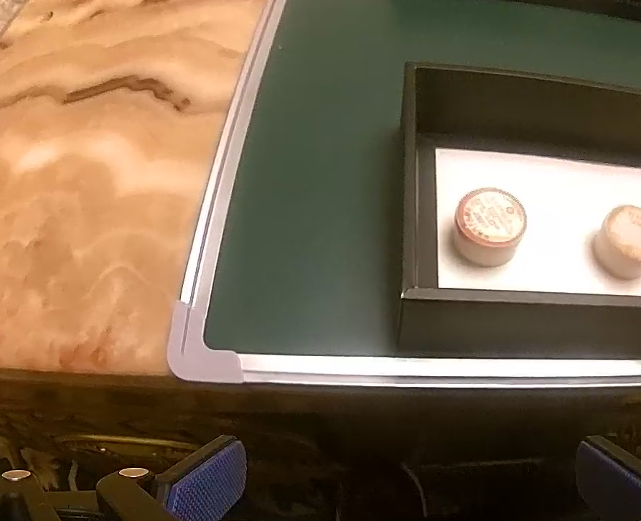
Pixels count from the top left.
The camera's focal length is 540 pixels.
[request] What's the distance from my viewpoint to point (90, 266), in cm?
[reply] 33.9 centimetres.
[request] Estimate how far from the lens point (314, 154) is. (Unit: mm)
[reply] 356 millimetres.
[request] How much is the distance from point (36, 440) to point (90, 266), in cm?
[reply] 32.9 centimetres.
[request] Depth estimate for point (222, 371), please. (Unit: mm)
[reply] 278 millimetres.
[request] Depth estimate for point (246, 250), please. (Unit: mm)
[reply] 320 millimetres.
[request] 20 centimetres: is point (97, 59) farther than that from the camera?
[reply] Yes.
